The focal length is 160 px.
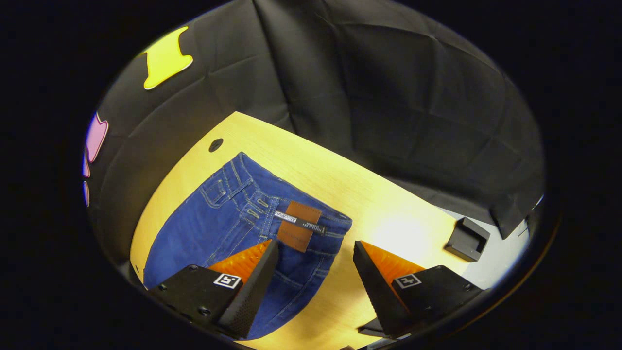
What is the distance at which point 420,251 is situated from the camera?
6.01 inches

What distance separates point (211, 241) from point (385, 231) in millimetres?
277

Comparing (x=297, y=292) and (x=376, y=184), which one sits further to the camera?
(x=376, y=184)

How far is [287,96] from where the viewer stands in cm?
58.7

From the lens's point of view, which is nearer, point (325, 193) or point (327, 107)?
point (325, 193)

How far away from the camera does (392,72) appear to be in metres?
0.331

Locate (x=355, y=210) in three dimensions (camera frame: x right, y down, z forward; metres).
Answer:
(0.062, 0.050, 0.210)

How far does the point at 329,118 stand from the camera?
2.090 feet

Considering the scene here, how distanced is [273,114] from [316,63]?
31.6cm

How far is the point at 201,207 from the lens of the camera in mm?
253

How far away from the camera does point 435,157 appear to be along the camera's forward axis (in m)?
0.525

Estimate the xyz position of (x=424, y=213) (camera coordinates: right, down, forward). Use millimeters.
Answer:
(167, 58, 180)

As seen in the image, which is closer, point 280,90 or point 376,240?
point 376,240

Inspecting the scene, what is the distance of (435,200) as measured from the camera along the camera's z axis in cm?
74.2

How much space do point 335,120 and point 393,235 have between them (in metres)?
0.600

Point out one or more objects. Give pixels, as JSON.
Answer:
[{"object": "small black block", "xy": [466, 239]}]

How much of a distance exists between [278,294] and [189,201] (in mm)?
289

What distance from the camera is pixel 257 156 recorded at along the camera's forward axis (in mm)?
318
